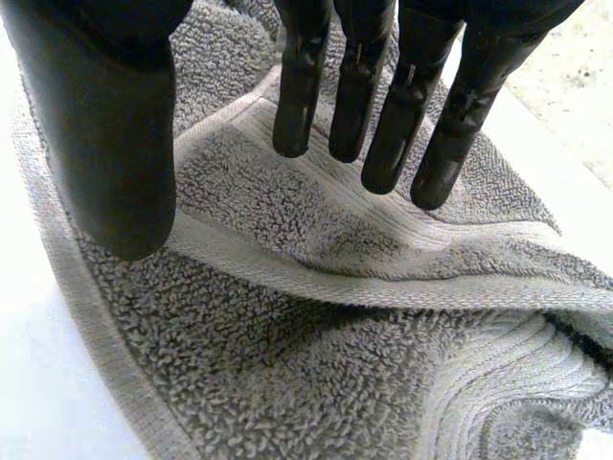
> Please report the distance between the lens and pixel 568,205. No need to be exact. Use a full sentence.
Pixel 568,205 has a depth from the camera of 464mm.
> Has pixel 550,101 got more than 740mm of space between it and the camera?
nope
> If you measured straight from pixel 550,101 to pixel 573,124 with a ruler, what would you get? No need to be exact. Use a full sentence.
Pixel 550,101 and pixel 573,124 sit about 46mm from each other.
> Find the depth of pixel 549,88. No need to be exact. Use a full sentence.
The depth of pixel 549,88 is 538mm.
